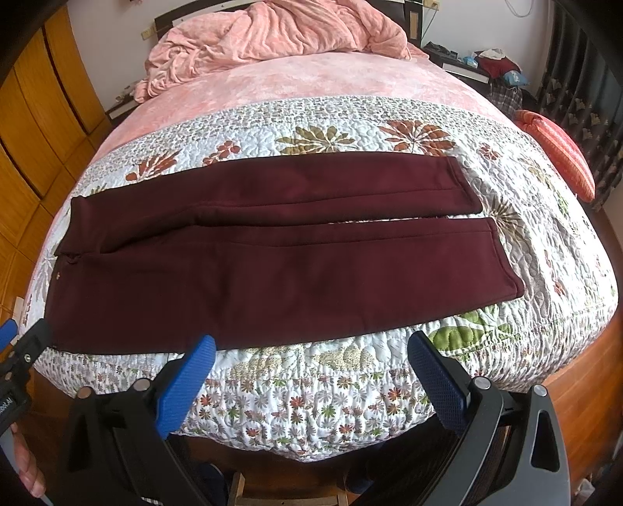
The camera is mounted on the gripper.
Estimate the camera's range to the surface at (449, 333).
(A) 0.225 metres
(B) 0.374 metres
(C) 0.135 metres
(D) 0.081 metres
A
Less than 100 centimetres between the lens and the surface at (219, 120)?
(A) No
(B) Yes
B
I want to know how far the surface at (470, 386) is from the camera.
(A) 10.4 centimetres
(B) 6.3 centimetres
B
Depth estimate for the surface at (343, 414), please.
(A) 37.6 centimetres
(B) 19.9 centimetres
B
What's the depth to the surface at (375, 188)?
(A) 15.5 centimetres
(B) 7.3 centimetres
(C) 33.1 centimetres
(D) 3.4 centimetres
C
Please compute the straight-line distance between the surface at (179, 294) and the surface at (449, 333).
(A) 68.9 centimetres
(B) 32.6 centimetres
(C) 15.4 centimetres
B
